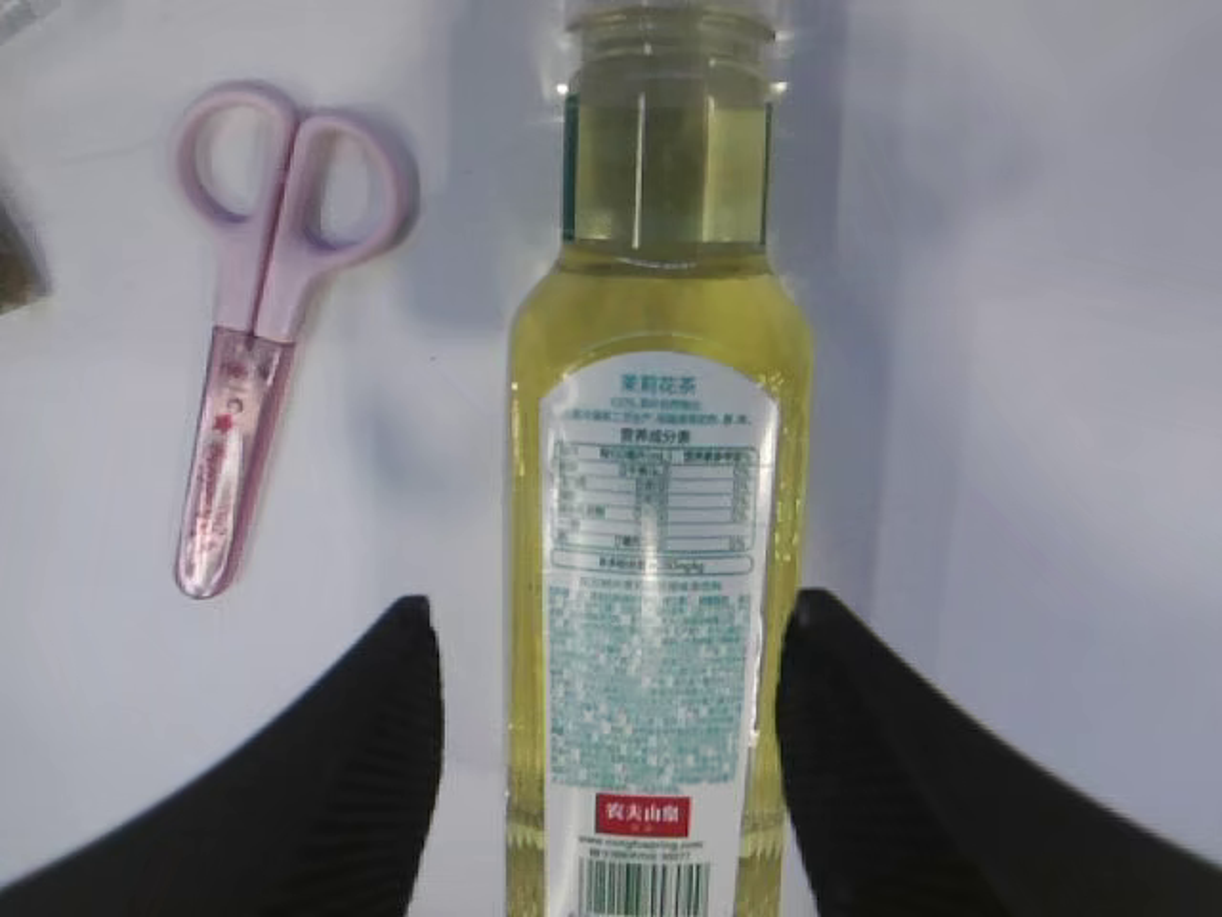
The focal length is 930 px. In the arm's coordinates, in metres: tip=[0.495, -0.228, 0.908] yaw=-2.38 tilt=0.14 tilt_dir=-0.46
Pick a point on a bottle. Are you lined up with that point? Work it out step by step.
Bottle: at (663, 348)
Going straight down, the gripper lands at: (614, 485)
Offset right in the picture: about 0.009 m
Offset up in the picture: about 0.025 m
Picture right, in the arm's axes = (cos(yaw), sin(yaw)) = (cos(-2.38), sin(-2.38)) = (-0.724, -0.690)
Picture up, in the arm's axes = (-sin(yaw), cos(yaw)) = (0.690, -0.724)
Move = offset right * picture right + offset up * picture up = 0.009 * (-0.724, -0.690) + 0.025 * (0.690, -0.724) = (0.011, -0.024) m
New position = tip + move = (0.495, -0.228) + (0.011, -0.024) = (0.506, -0.252) m
Distance to move = sqrt(0.011^2 + (-0.024)^2) = 0.026 m
Lined up (within 0.02 m)? 0.026 >= 0.02, so no
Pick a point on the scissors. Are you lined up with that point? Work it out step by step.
Scissors: at (277, 262)
Going straight down, the gripper lands at: (614, 485)
Offset right in the picture: about -0.079 m
Offset up in the picture: about 0.031 m
Picture right, in the arm's axes = (cos(yaw), sin(yaw)) = (cos(-2.38), sin(-2.38)) = (-0.724, -0.690)
Picture up, in the arm's axes = (-sin(yaw), cos(yaw)) = (0.690, -0.724)
Move = offset right * picture right + offset up * picture up = -0.079 * (-0.724, -0.690) + 0.031 * (0.690, -0.724) = (0.079, 0.032) m
New position = tip + move = (0.495, -0.228) + (0.079, 0.032) = (0.574, -0.196) m
Distance to move = sqrt(0.079^2 + 0.032^2) = 0.085 m
Lined up (within 0.02 m)? 0.085 >= 0.02, so no
